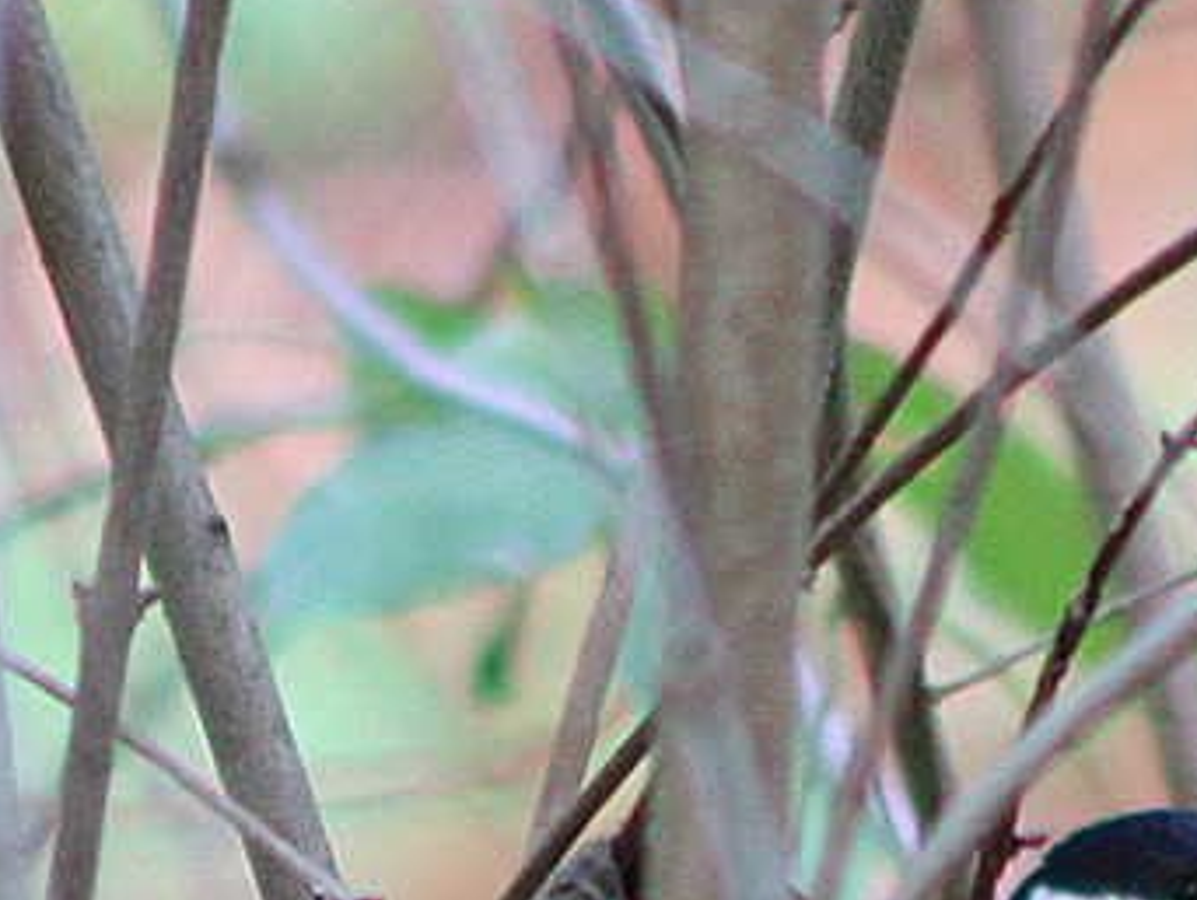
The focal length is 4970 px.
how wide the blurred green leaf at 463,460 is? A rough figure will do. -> approximately 5 centimetres
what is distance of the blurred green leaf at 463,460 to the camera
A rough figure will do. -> approximately 87 centimetres
